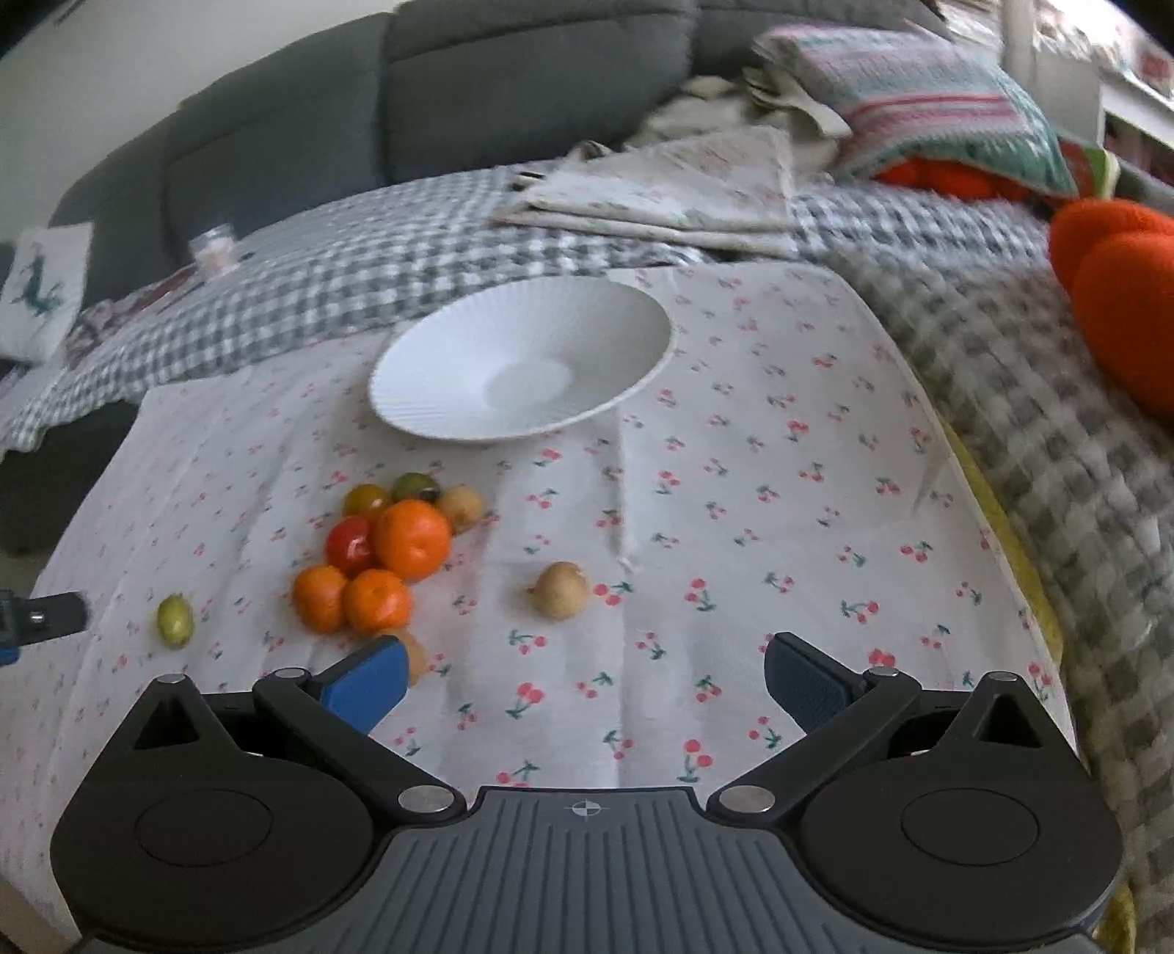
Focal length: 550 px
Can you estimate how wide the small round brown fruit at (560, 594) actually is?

2.5 cm.

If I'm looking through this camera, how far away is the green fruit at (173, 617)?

26.1 cm.

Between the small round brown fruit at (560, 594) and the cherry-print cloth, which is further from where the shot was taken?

The cherry-print cloth.

